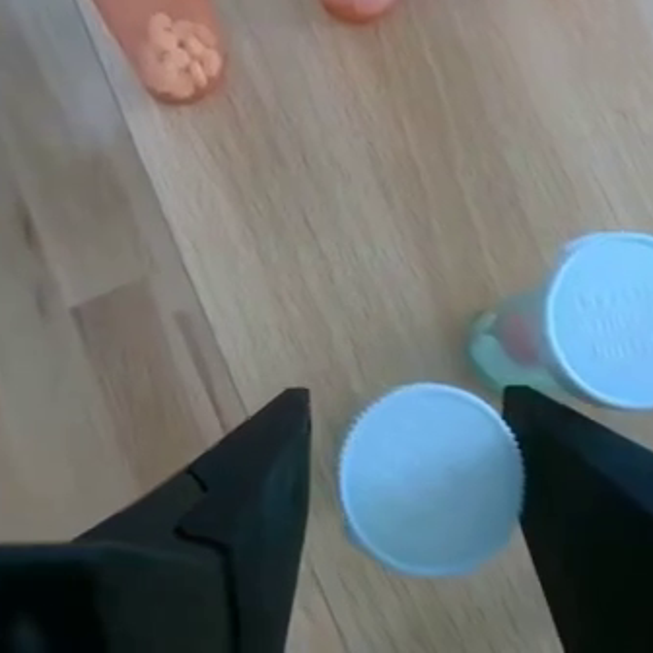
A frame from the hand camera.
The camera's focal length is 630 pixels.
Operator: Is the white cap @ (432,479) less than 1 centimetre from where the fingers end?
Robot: No
